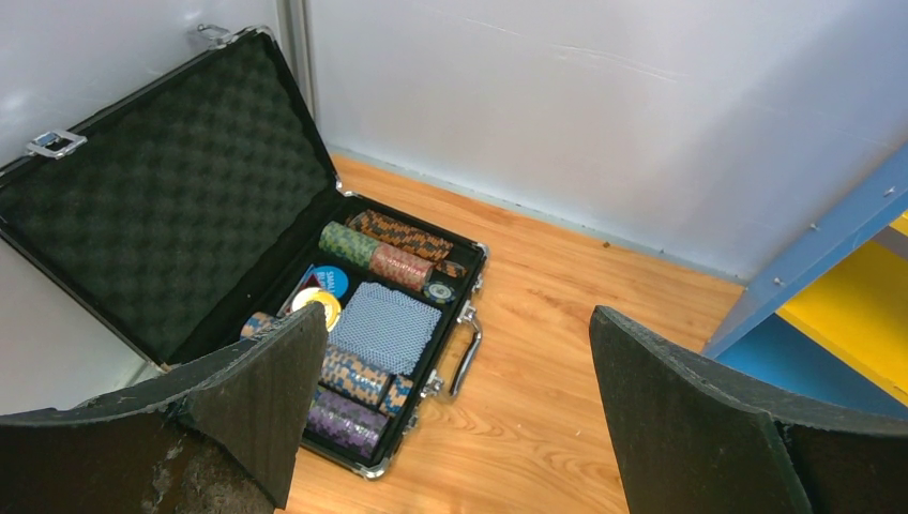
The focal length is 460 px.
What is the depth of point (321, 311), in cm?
14.5
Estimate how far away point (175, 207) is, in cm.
41.8
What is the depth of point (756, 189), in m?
0.58
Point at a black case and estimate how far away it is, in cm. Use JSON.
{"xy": [171, 200], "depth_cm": 41.5}
